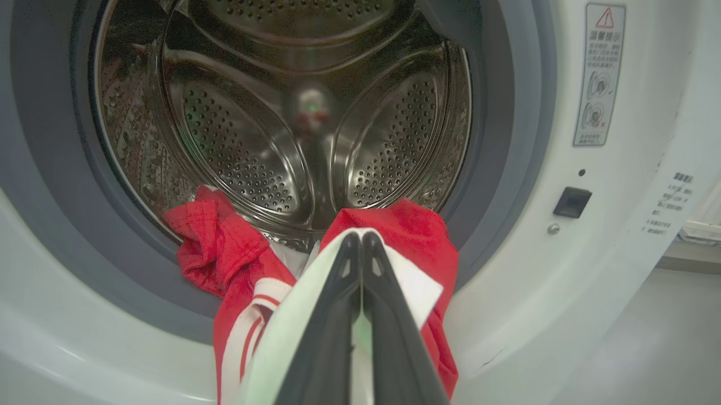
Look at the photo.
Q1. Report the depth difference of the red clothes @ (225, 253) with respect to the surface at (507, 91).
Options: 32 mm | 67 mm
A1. 67 mm

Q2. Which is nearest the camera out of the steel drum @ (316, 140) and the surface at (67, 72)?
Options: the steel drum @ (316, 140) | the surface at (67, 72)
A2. the surface at (67, 72)

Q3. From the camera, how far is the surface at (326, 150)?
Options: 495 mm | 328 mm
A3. 495 mm

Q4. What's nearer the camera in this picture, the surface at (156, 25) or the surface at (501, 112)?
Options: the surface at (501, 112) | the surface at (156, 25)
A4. the surface at (501, 112)

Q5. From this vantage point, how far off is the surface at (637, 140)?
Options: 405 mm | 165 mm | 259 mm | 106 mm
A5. 165 mm

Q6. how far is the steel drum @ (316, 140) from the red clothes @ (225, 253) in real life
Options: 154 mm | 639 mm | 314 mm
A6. 314 mm

